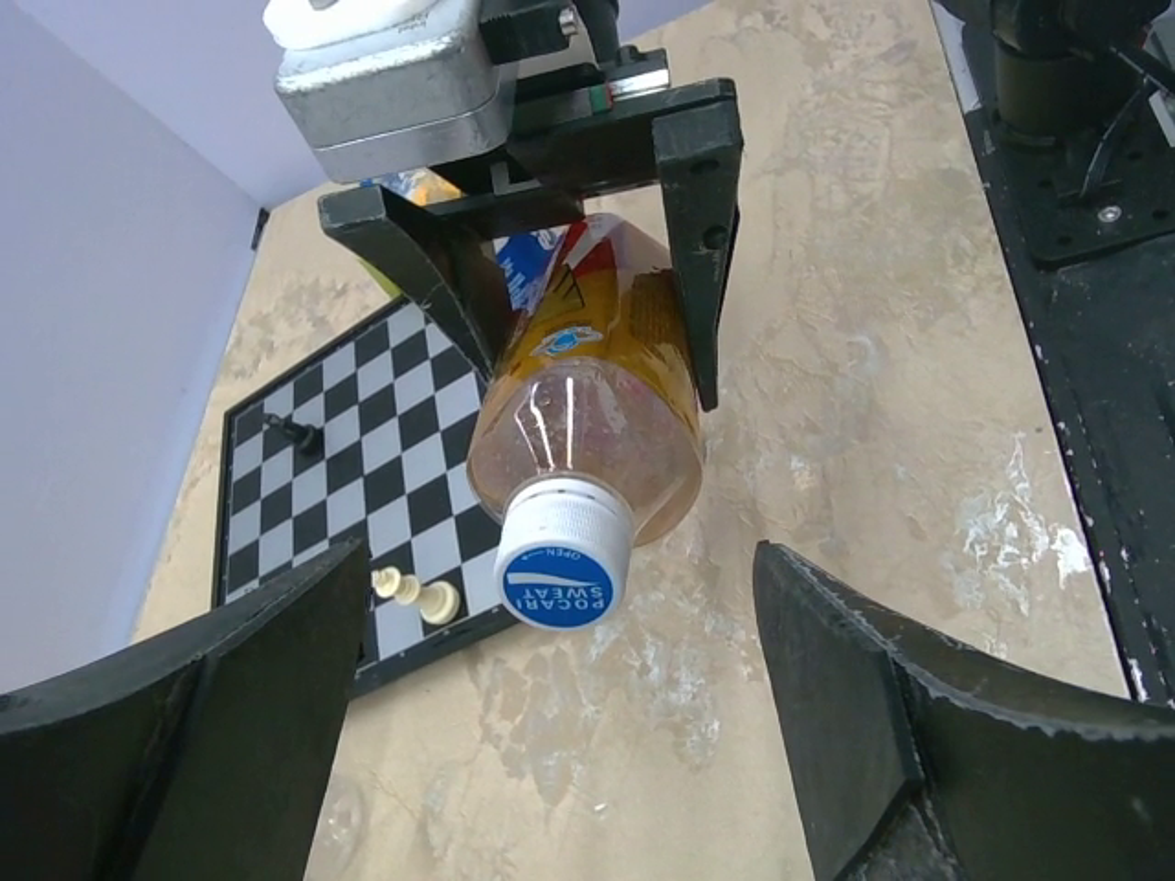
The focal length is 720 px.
Q1. Any idea how wide the blue label at (x=557, y=588) is? Report lengths in mm. Answer in a sentence.
A1. The width across the blue label at (x=557, y=588) works out to 24 mm.

Q2. How much is the width of the white cap at (x=570, y=531)? Report lengths in mm. Answer in a sentence.
A2. To grasp the white cap at (x=570, y=531), the gripper must open about 29 mm.

Q3. distance the blue label at (x=557, y=588) and the white cap at (x=570, y=531)
Report lengths in mm. Answer in a sentence.
A3. The distance from the blue label at (x=557, y=588) to the white cap at (x=570, y=531) is 14 mm.

Q4. The white cap at (x=570, y=531) and the black-and-silver chessboard: which one is nearer to the camera? Answer in a sentence.
A4. Looking at the white cap at (x=570, y=531) and the black-and-silver chessboard, the camera sits closer to the white cap.

